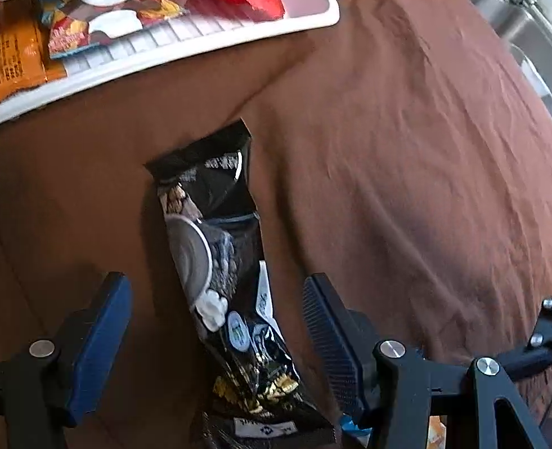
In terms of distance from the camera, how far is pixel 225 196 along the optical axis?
0.159m

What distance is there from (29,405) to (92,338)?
0.087 feet

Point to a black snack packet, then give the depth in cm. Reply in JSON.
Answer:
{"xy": [227, 292], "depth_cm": 14.5}

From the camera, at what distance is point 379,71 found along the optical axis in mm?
281

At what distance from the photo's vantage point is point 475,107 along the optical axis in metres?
0.330

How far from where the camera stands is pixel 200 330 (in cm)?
13.8

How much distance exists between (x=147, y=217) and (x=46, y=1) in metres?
0.159

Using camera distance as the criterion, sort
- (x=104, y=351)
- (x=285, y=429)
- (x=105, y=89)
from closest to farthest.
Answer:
(x=104, y=351) → (x=285, y=429) → (x=105, y=89)

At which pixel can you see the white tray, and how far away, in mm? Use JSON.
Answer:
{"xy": [331, 10], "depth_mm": 243}

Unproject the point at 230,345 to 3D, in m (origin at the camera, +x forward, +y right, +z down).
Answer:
(0.137, -0.017, 0.050)

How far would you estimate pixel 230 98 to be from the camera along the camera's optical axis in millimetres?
217

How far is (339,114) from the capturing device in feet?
0.810

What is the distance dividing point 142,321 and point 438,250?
209mm

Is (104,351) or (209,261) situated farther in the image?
(209,261)

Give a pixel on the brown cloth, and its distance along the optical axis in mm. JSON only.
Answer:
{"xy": [423, 168], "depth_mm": 264}

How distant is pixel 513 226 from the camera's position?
0.296 meters

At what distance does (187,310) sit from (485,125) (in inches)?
14.02

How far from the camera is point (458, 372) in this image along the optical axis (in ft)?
0.249

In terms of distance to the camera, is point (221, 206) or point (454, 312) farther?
point (454, 312)

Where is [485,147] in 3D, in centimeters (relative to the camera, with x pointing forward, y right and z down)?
(31.4, 22.5, -7.4)
